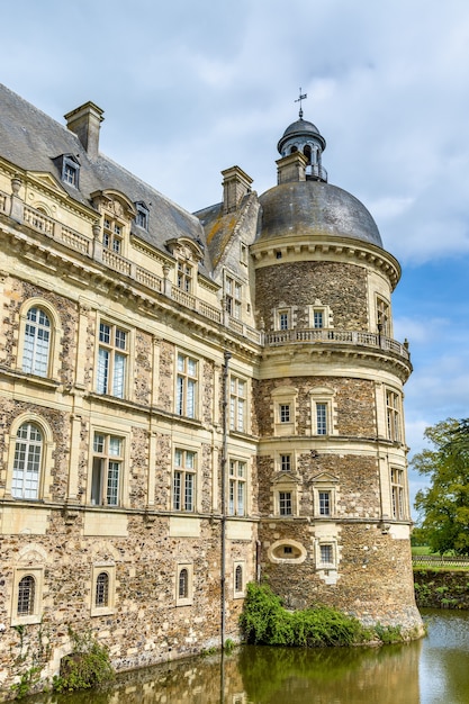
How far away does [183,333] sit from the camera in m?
22.9

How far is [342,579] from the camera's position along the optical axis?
80.7 feet

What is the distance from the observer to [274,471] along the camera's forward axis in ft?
86.3

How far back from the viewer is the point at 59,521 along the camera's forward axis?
55.7 feet

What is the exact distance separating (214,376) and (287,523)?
637cm

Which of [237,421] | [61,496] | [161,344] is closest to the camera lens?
[61,496]

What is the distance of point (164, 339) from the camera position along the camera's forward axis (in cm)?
2191

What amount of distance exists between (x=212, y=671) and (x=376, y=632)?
25.5 feet

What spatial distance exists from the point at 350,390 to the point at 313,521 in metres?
5.29

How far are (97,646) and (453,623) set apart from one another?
1891 centimetres

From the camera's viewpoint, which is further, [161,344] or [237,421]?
[237,421]

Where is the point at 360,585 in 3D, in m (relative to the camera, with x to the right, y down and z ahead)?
(4.60, 8.52, 24.56)

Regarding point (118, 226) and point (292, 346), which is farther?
point (292, 346)

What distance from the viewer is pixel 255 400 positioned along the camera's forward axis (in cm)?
2728

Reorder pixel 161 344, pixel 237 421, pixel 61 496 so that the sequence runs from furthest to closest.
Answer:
pixel 237 421 > pixel 161 344 > pixel 61 496

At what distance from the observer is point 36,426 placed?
17.0 meters

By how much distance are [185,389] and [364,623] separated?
10.7m

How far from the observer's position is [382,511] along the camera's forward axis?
2572cm

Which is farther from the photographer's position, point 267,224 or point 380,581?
point 267,224

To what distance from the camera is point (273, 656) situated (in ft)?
70.9

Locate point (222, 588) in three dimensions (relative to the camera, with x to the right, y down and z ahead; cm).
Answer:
(-42, 801, 2275)

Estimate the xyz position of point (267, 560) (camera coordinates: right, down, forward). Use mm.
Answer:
(1240, 7930, 25562)

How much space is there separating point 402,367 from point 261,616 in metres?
11.9
